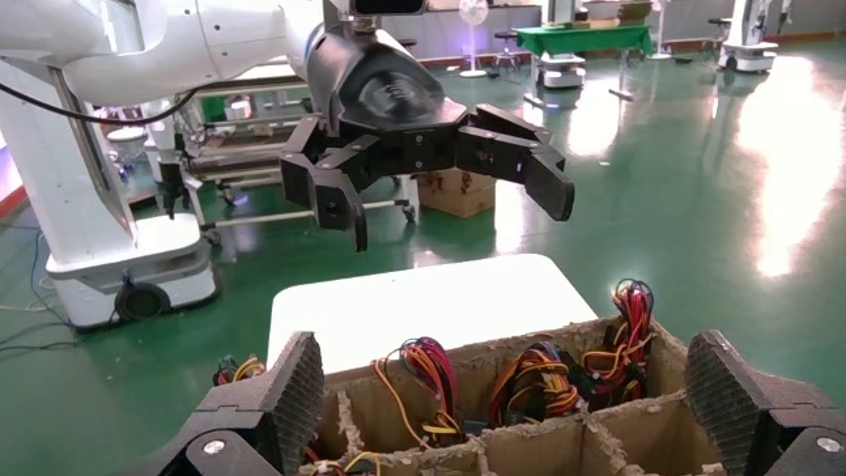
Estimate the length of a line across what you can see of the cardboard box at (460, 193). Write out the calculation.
True size ≈ 40.9 cm
Opposite edges: (419, 183), (494, 202)
Apparent size = sqrt((494 - 419)^2 + (202 - 183)^2) = 77 px
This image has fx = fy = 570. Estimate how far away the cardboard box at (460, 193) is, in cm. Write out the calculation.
Distance from the camera = focal length * true size / apparent size = 570 * 40.9 / 77 = 302.8 cm
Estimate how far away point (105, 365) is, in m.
2.112
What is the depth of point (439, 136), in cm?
33.0
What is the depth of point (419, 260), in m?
2.665
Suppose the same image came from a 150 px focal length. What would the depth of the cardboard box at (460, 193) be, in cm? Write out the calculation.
Distance from the camera = focal length * true size / apparent size = 150 * 40.9 / 77 = 79.7 cm
